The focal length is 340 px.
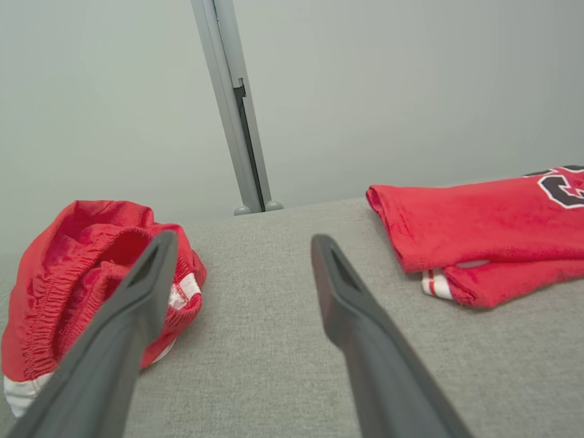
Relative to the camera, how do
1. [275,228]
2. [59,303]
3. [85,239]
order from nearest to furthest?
[59,303], [85,239], [275,228]

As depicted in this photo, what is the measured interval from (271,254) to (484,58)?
0.528m

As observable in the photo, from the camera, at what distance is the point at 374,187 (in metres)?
0.371

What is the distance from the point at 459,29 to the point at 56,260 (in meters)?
0.659

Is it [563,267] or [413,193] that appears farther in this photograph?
[413,193]

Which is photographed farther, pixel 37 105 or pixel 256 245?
pixel 37 105

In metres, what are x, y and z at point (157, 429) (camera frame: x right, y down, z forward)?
(-0.081, 0.128, 0.193)

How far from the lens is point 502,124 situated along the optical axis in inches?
25.78

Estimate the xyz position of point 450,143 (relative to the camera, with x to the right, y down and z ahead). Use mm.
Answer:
(293, -142, 673)

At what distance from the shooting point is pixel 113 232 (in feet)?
0.800

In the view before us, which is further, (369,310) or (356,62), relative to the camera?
(356,62)

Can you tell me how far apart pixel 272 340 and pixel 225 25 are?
0.544m

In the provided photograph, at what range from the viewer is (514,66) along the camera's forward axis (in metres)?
0.608

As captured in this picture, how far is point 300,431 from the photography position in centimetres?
18.6

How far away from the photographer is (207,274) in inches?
12.66

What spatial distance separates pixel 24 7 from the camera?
54.3 centimetres

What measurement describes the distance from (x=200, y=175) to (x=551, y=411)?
0.641 meters

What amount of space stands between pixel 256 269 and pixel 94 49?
55.4 centimetres

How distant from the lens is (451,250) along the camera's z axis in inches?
10.80

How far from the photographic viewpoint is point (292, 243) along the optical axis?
1.157ft

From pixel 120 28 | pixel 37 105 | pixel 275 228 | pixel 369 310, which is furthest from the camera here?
pixel 37 105

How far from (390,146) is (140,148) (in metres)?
0.501

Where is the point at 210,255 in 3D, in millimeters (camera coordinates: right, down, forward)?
(-87, 38, 354)
